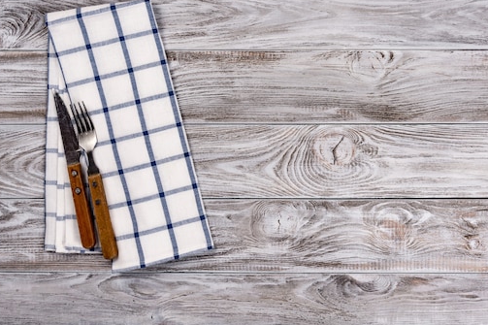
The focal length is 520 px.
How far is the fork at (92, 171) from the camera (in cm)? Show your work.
Edge pixels: (78, 101), (113, 259)
Actual size across the view: about 21.4 cm
Size in the image = sqrt((113 - 78)^2 + (259 - 101)^2) = 162 px
Distance from the camera = focal length * actual size / size in the image = 520 * 21.4 / 162 = 68.7 cm
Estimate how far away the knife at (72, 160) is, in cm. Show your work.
Edge pixels: (58, 92), (88, 250)
Actual size across the view: about 21.1 cm
Size in the image = sqrt((88 - 58)^2 + (250 - 92)^2) = 161 px
Distance from the camera = focal length * actual size / size in the image = 520 * 21.1 / 161 = 68.1 cm
